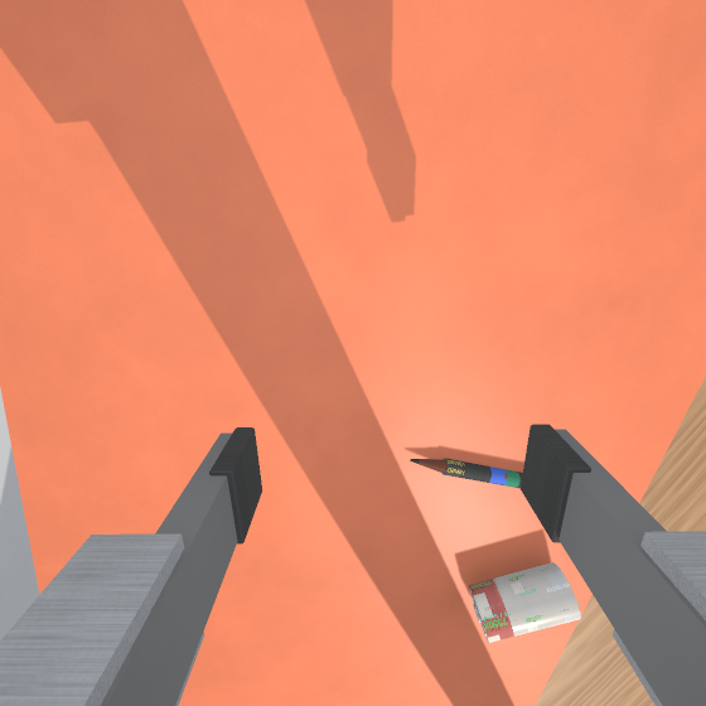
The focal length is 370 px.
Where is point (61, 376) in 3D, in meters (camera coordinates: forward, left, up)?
(0.196, 0.156, -0.012)

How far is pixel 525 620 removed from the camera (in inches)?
9.19

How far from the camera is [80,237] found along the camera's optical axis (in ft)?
0.567

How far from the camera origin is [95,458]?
0.703 feet

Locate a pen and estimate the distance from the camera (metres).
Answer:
(473, 472), 0.219 metres

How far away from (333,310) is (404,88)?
0.103 m

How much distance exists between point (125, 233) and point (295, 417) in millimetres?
125

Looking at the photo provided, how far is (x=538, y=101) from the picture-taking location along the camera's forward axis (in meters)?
0.163

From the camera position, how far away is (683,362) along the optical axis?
0.692ft

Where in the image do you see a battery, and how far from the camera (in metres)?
(523, 601), 0.236 metres

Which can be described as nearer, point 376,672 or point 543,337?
point 543,337

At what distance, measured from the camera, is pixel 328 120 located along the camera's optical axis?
161 millimetres

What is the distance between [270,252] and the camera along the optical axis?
0.179 m

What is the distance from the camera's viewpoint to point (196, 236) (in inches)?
6.90

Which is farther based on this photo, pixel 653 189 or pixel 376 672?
pixel 376 672

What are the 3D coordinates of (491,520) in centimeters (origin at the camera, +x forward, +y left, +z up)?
(24.5, -9.2, -11.1)

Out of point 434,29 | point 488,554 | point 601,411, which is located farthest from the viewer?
point 488,554

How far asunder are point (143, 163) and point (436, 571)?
0.981 feet
